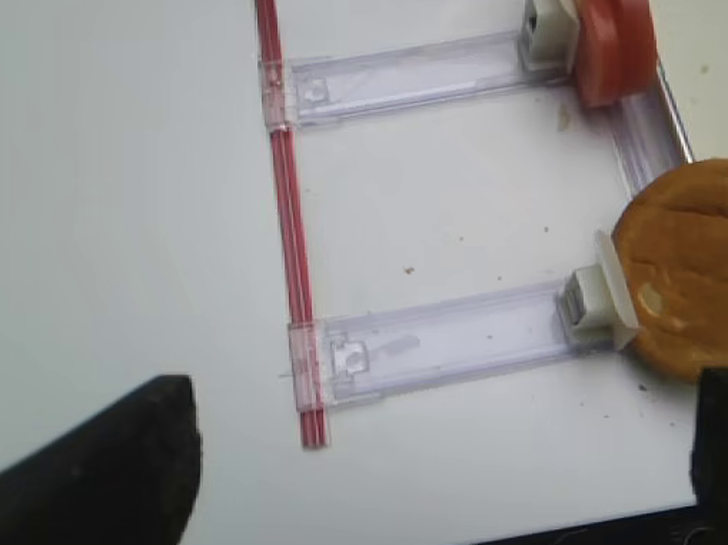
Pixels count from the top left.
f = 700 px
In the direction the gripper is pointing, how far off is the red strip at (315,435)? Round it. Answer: Only counting the approach direction, the red strip at (315,435) is forward of the fingertip plane by 0.15 meters.
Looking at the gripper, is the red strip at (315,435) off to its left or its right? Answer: Horizontally, the red strip at (315,435) is offset from the gripper to the left.
